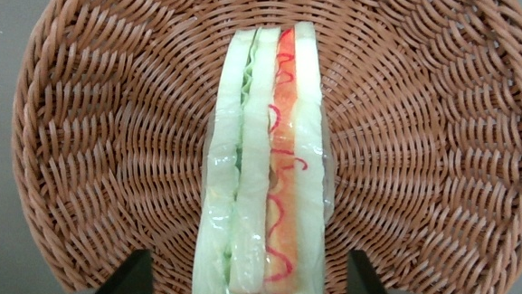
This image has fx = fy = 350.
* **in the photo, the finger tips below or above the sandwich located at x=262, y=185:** Below.
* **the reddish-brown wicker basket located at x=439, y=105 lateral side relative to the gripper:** Right.
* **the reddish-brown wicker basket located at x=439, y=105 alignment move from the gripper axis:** 4.5 inches right and 2.7 inches up.
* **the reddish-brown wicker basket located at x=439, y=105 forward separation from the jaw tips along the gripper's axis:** 2.7 inches.
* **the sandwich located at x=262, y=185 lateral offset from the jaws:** 0.2 inches right.
